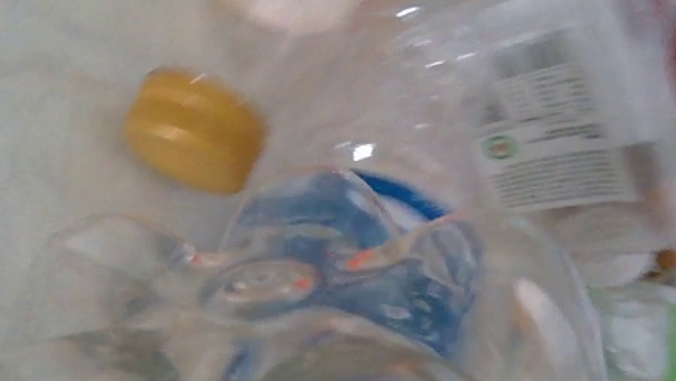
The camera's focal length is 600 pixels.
Which would turn out longer in real life, the tan cap at [188, 126] or the white barcode label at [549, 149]?
The white barcode label.
Which direction, right or left, would a robot push the white barcode label to get it to the tan cap at [188, 126]?
Left.
From the camera's point of view, does the white barcode label need to move closer or farther to get to the tan cap at [188, 126]?
Closer.
